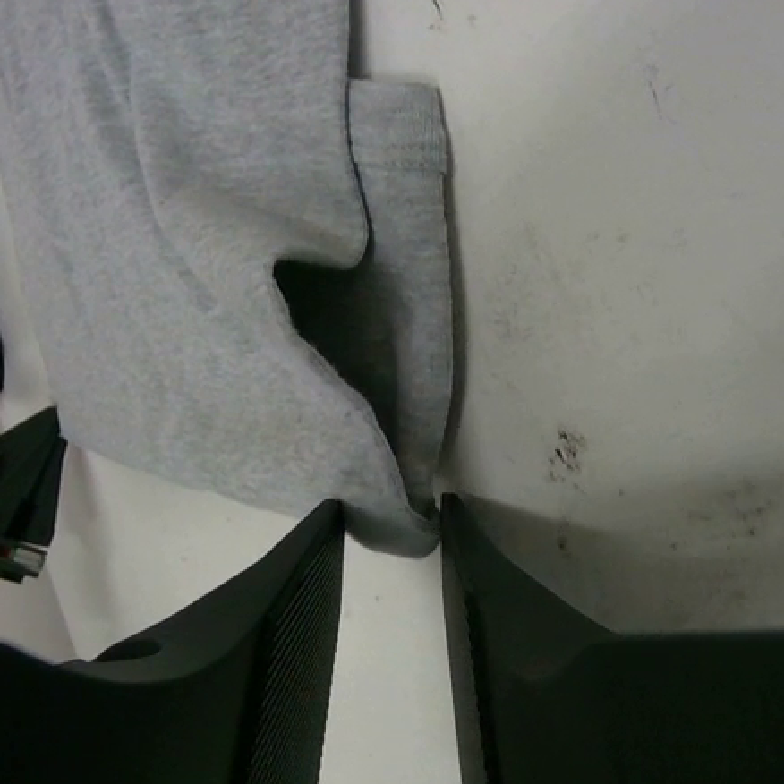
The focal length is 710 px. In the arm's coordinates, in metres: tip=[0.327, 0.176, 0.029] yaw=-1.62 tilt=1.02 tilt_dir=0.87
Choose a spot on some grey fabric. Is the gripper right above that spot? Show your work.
Grey fabric: pixel (170, 117)
Where the gripper would land: (391, 511)
Gap right in the image ≈ -0.087 m
Gap up in the image ≈ 0.084 m
Image right, in the arm's axes = (cos(yaw), sin(yaw)) = (cos(-1.62), sin(-1.62)) = (-0.049, -0.999)
Image up, in the arm's axes = (-sin(yaw), cos(yaw)) = (0.999, -0.049)
Move = gap right × image right + gap up × image up = -0.087 × (-0.049, -0.999) + 0.084 × (0.999, -0.049) = (0.088, 0.083) m
Goal = tip + move = (0.327, 0.176) + (0.088, 0.083) = (0.415, 0.259) m
Length of the move = √(0.088² + 0.083²) = 0.121 m
Lined up (within 0.02 m)? 0.121 ≥ 0.02, so no
